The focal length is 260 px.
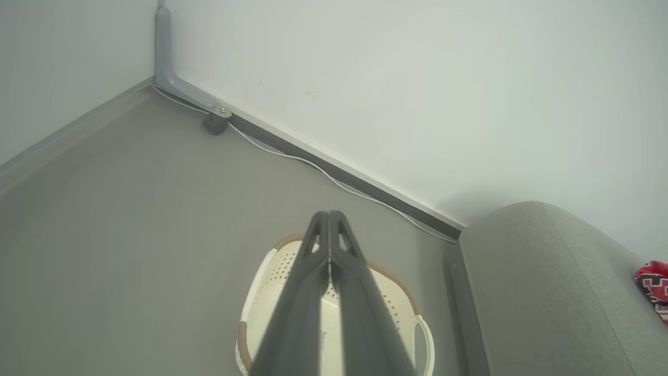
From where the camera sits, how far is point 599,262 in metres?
0.470

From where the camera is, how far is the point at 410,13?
514 millimetres

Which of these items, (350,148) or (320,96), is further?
(350,148)

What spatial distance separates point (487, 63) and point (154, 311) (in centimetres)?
81.3

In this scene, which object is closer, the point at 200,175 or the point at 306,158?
the point at 200,175

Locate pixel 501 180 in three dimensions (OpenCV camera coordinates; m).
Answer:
(0.493, -0.055, 0.748)

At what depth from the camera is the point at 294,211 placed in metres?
0.681

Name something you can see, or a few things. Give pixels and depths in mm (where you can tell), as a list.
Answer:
- seat (543,292): 473 mm
- basket (282,260)

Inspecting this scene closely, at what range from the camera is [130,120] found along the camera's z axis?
62.6cm

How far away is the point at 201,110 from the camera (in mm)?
721

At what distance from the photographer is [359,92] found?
0.647 metres

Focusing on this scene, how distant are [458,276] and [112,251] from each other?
79.6cm

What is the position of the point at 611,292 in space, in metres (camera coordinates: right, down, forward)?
(0.486, 0.164, 0.419)

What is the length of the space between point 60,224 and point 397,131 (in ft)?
2.469

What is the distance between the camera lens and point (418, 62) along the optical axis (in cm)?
57.5

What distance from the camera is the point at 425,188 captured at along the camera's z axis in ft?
2.701

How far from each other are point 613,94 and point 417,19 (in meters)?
0.475
